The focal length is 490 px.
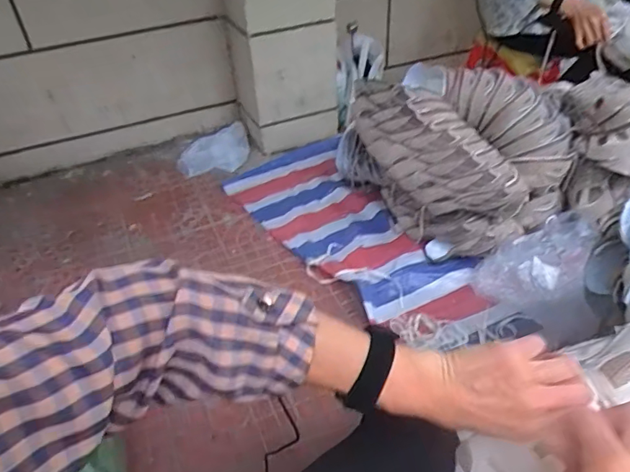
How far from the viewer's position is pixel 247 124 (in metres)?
1.74

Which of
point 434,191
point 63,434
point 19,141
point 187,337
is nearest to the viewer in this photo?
point 63,434

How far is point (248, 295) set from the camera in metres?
0.34

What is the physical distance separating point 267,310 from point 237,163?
1.45m

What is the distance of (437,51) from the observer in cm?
221.1

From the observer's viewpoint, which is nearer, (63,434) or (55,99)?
(63,434)

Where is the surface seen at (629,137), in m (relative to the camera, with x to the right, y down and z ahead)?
(0.746, -0.233, 1.168)

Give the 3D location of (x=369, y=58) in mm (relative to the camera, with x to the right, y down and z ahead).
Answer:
(195, -633, 1751)

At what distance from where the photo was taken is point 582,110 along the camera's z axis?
1.25 m

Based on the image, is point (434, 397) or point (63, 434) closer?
point (63, 434)

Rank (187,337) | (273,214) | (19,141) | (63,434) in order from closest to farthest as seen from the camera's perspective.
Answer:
1. (63,434)
2. (187,337)
3. (273,214)
4. (19,141)

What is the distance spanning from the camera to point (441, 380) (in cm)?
36.8

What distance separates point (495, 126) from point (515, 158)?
0.325 ft

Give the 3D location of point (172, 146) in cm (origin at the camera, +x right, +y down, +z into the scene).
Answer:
(-51.2, -32.3, 177.1)

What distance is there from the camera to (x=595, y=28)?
127.5 centimetres

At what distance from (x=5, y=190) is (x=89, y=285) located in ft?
4.85

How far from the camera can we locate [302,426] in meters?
1.02

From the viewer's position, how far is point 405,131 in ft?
3.94

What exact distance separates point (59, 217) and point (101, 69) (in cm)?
47.1

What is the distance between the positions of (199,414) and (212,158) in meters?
0.97

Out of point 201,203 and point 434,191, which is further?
point 201,203

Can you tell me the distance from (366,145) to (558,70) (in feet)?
3.09

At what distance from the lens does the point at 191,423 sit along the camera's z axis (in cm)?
100.7
